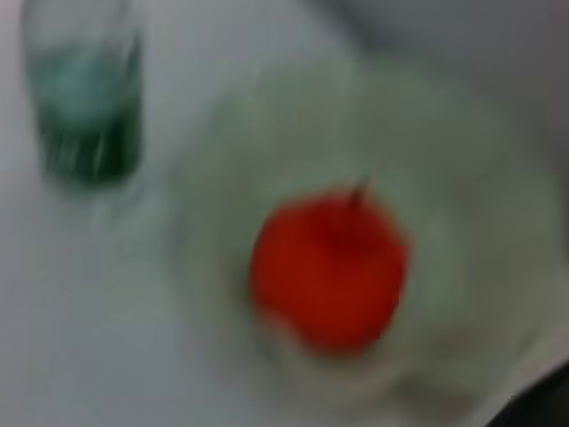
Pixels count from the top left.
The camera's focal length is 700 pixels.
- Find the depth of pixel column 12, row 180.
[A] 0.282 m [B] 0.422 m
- B
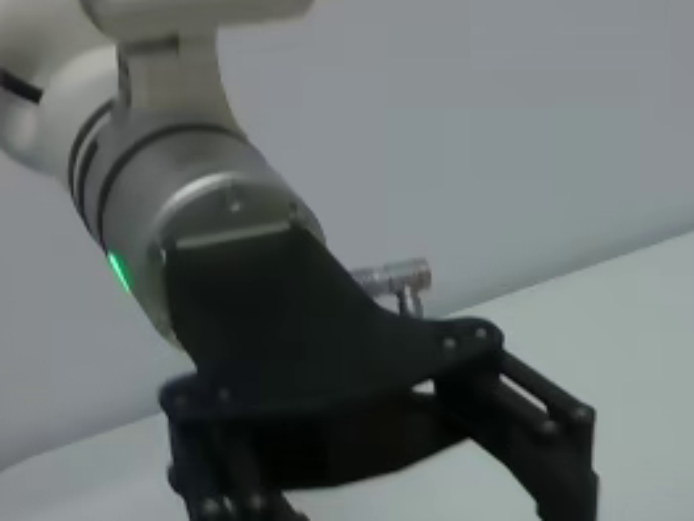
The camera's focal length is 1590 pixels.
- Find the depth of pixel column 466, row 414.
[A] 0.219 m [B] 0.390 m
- B
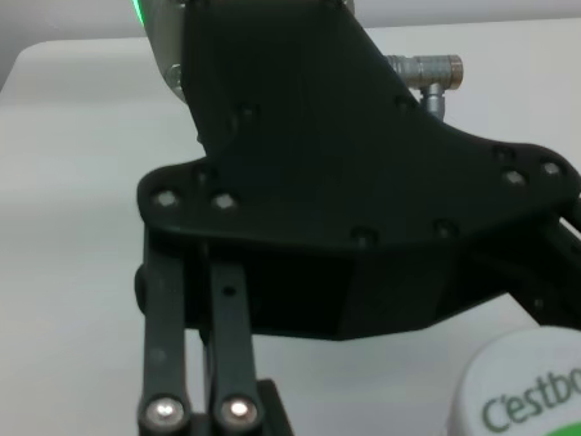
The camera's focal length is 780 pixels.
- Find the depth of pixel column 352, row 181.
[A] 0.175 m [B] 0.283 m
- A
